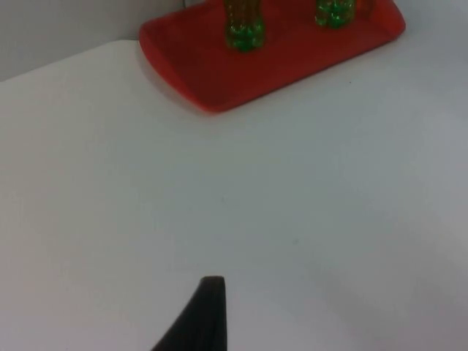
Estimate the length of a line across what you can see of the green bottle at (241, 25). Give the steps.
Real size ≈ 5.7 cm
Edges: (226, 26), (264, 24)
Apparent size = √((264 − 226)² + (26 − 24)²) = 38 px
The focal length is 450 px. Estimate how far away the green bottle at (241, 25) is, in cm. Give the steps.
Depth = focal length × real size ÷ apparent size = 450 × 5.7 ÷ 38 = 67.5 cm
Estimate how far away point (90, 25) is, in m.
0.699
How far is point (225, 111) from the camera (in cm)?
60.9
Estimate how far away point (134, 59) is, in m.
0.702
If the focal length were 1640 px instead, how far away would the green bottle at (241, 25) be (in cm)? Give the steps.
Depth = focal length × real size ÷ apparent size = 1640 × 5.7 ÷ 38 = 246.0 cm
